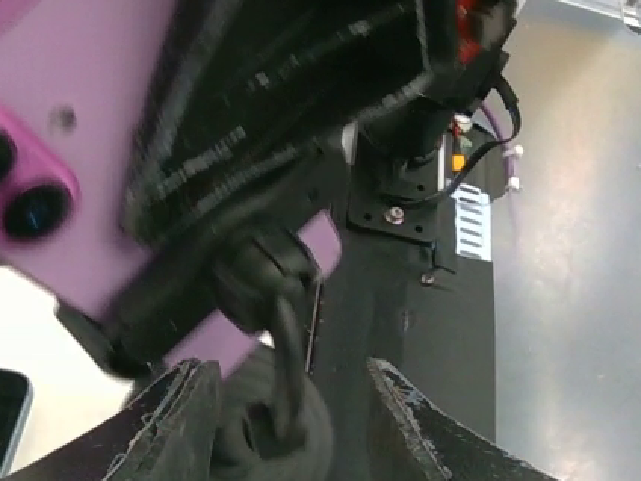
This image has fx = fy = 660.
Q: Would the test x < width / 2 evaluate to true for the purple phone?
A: Yes.
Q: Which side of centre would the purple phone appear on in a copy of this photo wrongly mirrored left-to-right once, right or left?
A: Right.
